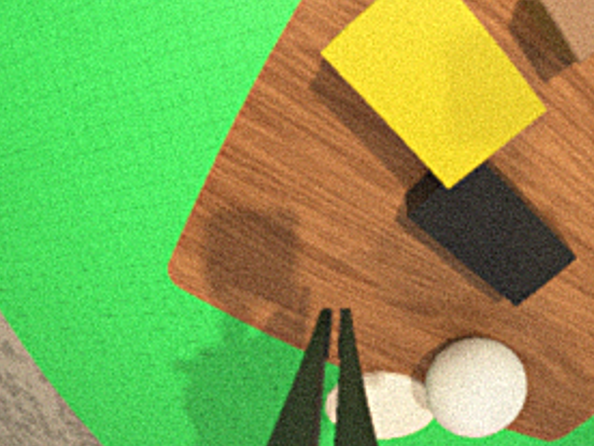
### Could you estimate how far the cube near (577, 9) is from the camera? Reply in plain English.
The cube near (577, 9) sits about 15.5cm away.

### Which of these is closer to the viewer: the ball near (476, 386) or the coaster near (390, 403)? Reply in plain English.
The ball is nearer the lens.

### Please tell me the depth of the spot at (261, 113) as seen from the camera. Reply in plain English.
The depth is 24.7cm.

### How do the spot at (207, 365) and the spot at (35, 408) compare, which is closer to the camera? Reply in plain English.
the spot at (207, 365)

### Depth estimate for the spot at (478, 371), please. Reply in plain English.
It's 25.6cm away.

### please estimate depth for the spot at (7, 29)
Reply in plain English.
Approximately 24.7cm.

